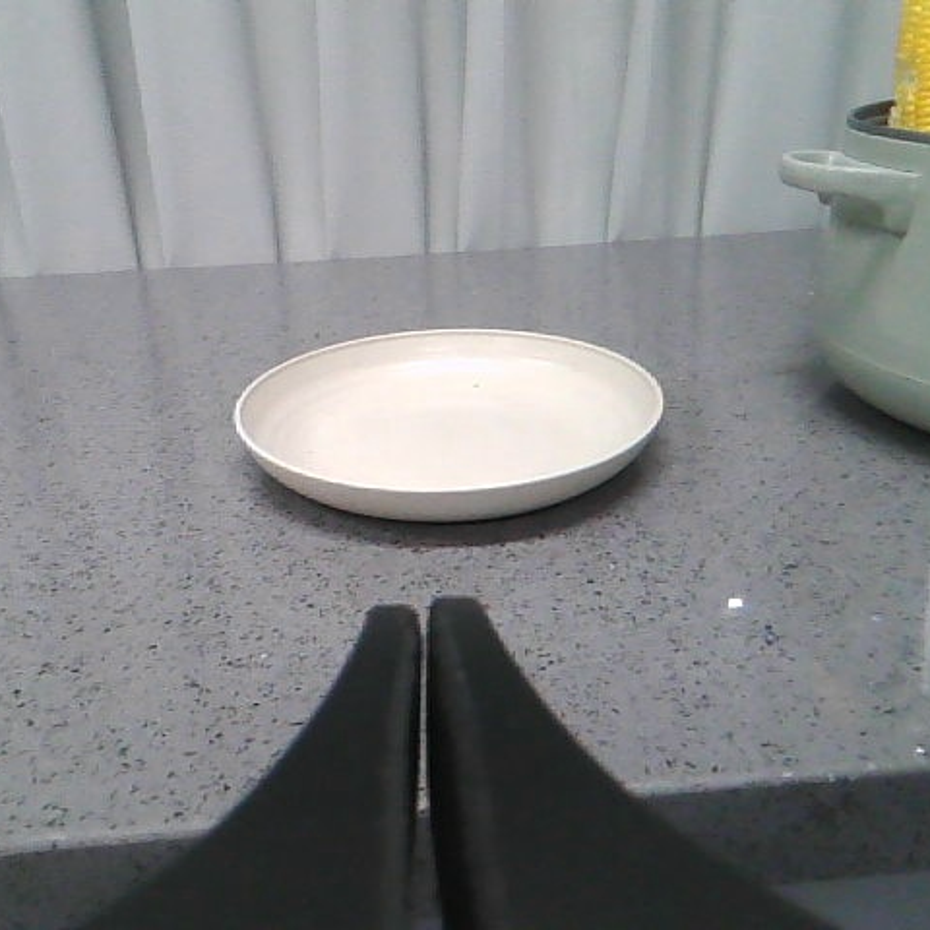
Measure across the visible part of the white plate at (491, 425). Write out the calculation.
Actual size ≈ 18.7 cm
Opposite edges: (237, 425), (655, 425)
Size in the image = 655 - 237 = 418 px
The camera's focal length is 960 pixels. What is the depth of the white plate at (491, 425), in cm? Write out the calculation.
Distance = focal length * actual size / size in the image = 960 * 18.7 / 418 = 42.9 cm
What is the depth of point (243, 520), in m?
0.41
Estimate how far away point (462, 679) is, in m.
0.10
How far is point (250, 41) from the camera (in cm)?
78.5
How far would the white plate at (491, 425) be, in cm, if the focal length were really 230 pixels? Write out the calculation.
Distance = focal length * actual size / size in the image = 230 * 18.7 / 418 = 10.3 cm
